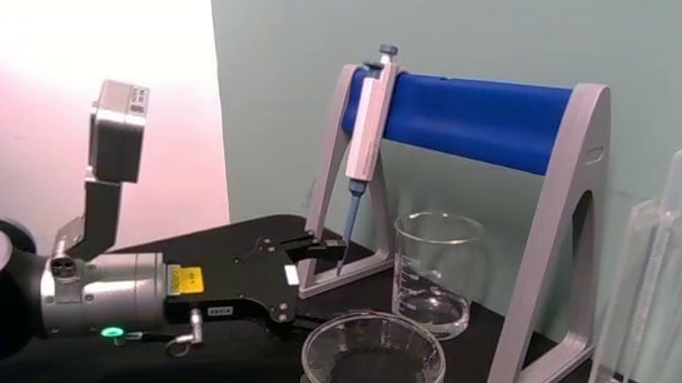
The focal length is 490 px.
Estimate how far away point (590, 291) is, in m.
0.46
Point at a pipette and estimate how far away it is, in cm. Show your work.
Location: (381, 79)
Edge pixels: (349, 144), (378, 151)
Span in the image = √((378 − 349)² + (151 − 144)²) = 30 px
True span ≈ 3.1 cm
Depth = focal length × true span ÷ span in the image = 490 × 3.1 ÷ 30 = 50.6 cm
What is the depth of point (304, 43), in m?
0.77
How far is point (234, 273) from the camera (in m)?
0.37
